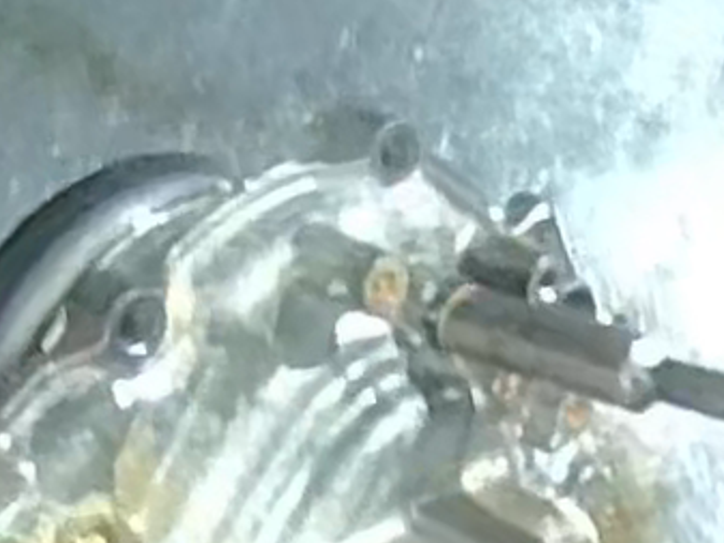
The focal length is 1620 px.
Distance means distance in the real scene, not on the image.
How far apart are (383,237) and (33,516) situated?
0.108 meters

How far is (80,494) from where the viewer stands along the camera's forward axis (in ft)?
1.134

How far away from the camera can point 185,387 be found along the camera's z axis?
36.0 centimetres

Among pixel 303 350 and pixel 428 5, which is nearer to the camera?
pixel 303 350

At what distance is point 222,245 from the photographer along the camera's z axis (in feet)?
1.212

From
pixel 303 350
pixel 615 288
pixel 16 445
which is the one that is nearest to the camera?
pixel 16 445

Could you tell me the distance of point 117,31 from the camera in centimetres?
57.7

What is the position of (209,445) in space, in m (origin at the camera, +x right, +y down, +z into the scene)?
(-0.034, 0.039, 0.365)

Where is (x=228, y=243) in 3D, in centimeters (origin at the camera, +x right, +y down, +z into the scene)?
(-3.0, -0.6, 37.0)

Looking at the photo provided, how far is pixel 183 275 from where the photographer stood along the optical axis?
363 mm

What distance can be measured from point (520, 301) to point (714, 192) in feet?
0.658

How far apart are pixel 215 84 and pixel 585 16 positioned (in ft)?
0.442

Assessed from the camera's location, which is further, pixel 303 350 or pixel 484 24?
pixel 484 24

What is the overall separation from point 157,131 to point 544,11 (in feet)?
0.478

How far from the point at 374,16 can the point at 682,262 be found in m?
0.138

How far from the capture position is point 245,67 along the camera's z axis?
0.573 m

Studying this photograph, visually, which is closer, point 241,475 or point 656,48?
point 241,475

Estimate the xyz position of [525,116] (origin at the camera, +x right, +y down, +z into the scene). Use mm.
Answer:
(57, -54, 574)

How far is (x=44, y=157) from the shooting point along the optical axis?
55.7 centimetres

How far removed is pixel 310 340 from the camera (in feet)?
1.253

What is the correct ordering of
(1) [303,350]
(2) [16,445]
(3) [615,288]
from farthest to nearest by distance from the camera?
(3) [615,288], (1) [303,350], (2) [16,445]

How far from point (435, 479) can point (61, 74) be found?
247 millimetres

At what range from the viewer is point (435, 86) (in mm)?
575
